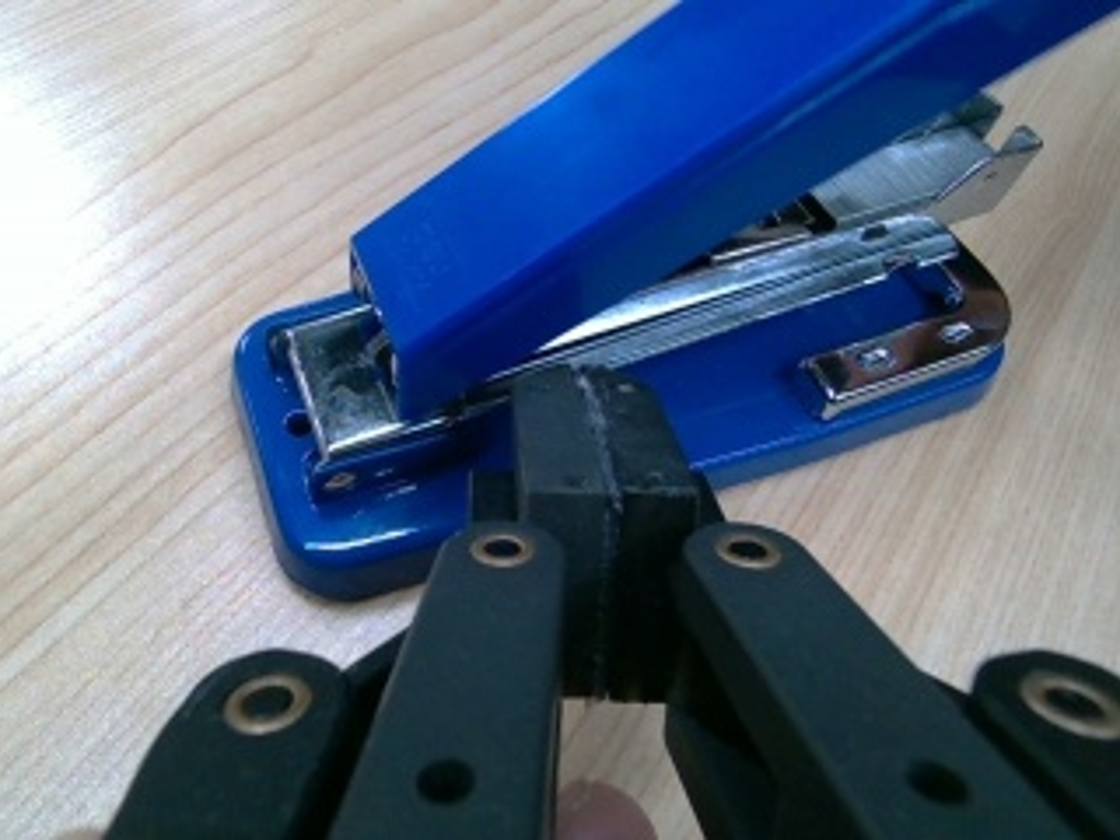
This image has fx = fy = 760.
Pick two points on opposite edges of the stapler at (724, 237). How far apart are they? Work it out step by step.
Actual span: about 13.1 cm
Edge pixels: (237, 389), (1036, 141)
Apparent span = sqrt((1036 - 237)^2 + (389 - 141)^2) = 837 px
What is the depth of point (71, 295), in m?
0.14
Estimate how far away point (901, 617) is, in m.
0.11
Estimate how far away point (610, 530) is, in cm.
6.5
